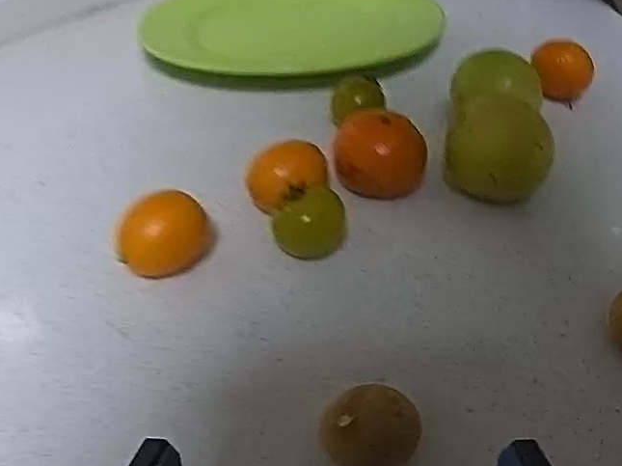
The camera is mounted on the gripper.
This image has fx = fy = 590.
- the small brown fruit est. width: 28 millimeters.
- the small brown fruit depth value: 163 millimeters.
